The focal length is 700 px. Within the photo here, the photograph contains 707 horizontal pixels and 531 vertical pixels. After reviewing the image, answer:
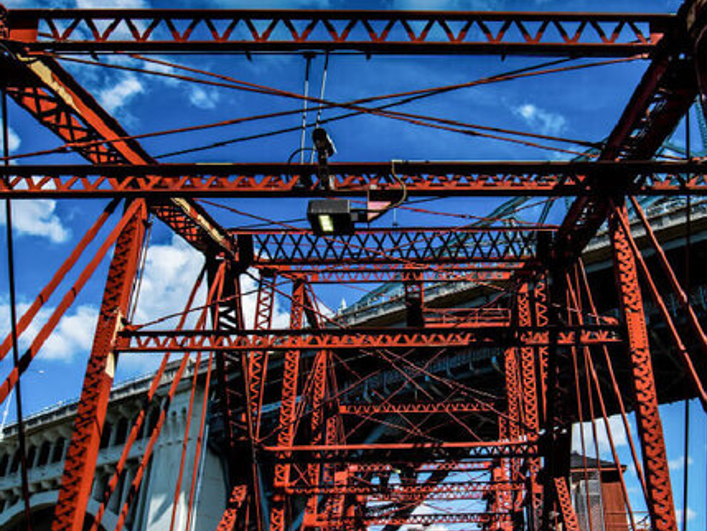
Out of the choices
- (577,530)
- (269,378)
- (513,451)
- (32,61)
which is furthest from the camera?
(269,378)

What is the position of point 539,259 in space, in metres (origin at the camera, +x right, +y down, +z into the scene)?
(3.57, -0.08, 14.74)

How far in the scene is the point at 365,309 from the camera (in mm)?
31326

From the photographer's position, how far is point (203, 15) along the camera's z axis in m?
8.25

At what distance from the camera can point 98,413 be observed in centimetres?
937

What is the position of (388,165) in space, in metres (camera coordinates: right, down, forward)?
(0.38, -1.20, 8.86)

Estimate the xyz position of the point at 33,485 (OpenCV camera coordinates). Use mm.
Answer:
(-18648, 12886, 38083)

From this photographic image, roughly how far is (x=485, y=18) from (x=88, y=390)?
7113 millimetres

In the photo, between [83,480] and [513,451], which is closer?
[83,480]

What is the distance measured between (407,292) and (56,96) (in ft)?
28.2

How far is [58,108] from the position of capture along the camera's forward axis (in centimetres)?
901

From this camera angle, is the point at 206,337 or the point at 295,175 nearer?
the point at 295,175

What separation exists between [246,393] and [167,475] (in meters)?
18.2

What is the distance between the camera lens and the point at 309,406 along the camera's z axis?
24238mm

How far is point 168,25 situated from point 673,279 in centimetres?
668

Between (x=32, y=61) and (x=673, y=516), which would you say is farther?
(x=673, y=516)

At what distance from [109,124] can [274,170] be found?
315 cm

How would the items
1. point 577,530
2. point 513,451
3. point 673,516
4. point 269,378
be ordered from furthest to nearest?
point 269,378 → point 513,451 → point 577,530 → point 673,516

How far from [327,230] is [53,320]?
3617mm

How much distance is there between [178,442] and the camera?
31.1 meters

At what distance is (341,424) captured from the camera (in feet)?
90.9

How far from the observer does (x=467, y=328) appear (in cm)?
1240

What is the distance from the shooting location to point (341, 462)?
67.3ft
